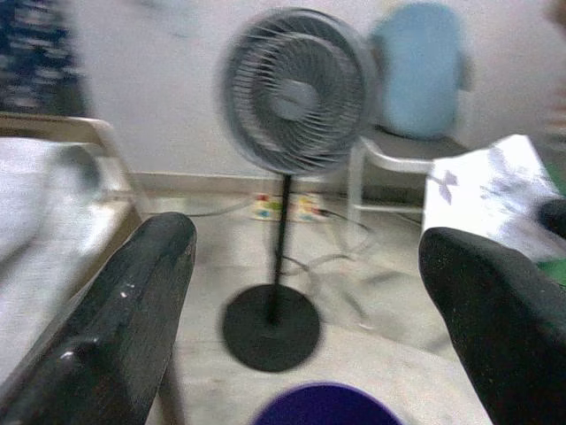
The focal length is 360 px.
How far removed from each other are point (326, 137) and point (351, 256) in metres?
0.741

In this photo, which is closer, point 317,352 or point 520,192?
point 520,192

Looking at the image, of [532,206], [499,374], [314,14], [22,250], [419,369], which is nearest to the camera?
[499,374]

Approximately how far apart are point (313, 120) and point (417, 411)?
2.333ft

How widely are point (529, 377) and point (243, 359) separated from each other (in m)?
0.913

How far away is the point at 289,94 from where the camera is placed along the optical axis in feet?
1.828

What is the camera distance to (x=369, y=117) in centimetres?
56.1

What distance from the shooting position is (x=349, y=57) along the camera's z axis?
1.755 feet

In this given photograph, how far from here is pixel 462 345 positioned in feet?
0.267

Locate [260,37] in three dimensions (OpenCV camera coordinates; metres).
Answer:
(-0.039, -0.266, 0.542)

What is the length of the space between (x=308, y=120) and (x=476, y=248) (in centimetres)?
51.7

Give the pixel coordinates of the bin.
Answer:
(323, 410)

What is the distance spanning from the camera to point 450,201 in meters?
0.217

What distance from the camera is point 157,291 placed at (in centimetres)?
7.2

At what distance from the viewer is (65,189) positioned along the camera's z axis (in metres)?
0.222

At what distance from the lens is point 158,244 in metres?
0.078

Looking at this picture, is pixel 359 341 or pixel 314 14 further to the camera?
pixel 359 341

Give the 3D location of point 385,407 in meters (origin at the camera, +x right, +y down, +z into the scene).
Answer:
(0.154, 0.302, 0.557)
